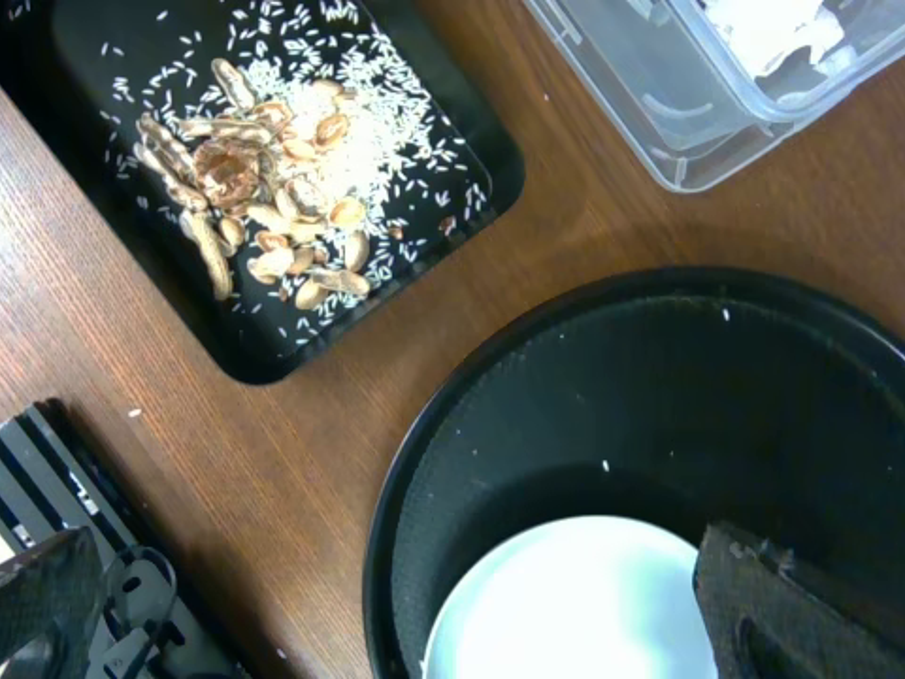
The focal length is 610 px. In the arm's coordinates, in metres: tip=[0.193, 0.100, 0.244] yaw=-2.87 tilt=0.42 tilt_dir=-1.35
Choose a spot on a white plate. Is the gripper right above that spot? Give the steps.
White plate: pixel (574, 604)
Where the gripper would land: (394, 385)
Offset right in the image ≈ 0.106 m
Offset up in the image ≈ -0.128 m
Image right, in the arm's axes = (cos(yaw), sin(yaw)) = (cos(-2.87), sin(-2.87)) = (-0.963, -0.268)
Image up, in the arm's axes = (-sin(yaw), cos(yaw)) = (0.268, -0.963)
Move = offset right × image right + offset up × image up = 0.106 × (-0.963, -0.268) + (-0.128) × (0.268, -0.963) = (-0.136, 0.095) m
Target = tip + move = (0.193, 0.100) + (-0.136, 0.095) = (0.057, 0.195) m
Length of the move = √((-0.136)² + 0.095²) = 0.166 m
Lined up (within 0.02 m)? 0.166 ≥ 0.02, so no
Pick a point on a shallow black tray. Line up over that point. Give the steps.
Shallow black tray: pixel (770, 421)
Where the gripper would land: (394, 385)
Offset right in the image ≈ 0.221 m
Offset up in the image ≈ -0.020 m
Image right, in the arm's axes = (cos(yaw), sin(yaw)) = (cos(-2.87), sin(-2.87)) = (-0.963, -0.268)
Image up, in the arm's axes = (-sin(yaw), cos(yaw)) = (0.268, -0.963)
Move = offset right × image right + offset up × image up = 0.221 × (-0.963, -0.268) + (-0.020) × (0.268, -0.963) = (-0.218, -0.040) m
Target = tip + move = (0.193, 0.100) + (-0.218, -0.040) = (-0.025, 0.060) m
Length of the move = √((-0.218)² + (-0.040)²) = 0.222 m
Lined up before the move (within 0.02 m)? 0.222 ≥ 0.02, so no
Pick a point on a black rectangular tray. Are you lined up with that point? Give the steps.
Black rectangular tray: pixel (46, 40)
Where the gripper would land: (394, 385)
Offset right in the image ≈ -0.196 m
Offset up in the image ≈ 0.193 m
Image right, in the arm's axes = (cos(yaw), sin(yaw)) = (cos(-2.87), sin(-2.87)) = (-0.963, -0.268)
Image up, in the arm's axes = (-sin(yaw), cos(yaw)) = (0.268, -0.963)
Move = offset right × image right + offset up × image up = -0.196 × (-0.963, -0.268) + 0.193 × (0.268, -0.963) = (0.240, -0.133) m
Target = tip + move = (0.193, 0.100) + (0.240, -0.133) = (0.433, -0.033) m
Length of the move = √(0.240² + (-0.133)²) = 0.274 m
Lined up (within 0.02 m)? 0.274 ≥ 0.02, so no
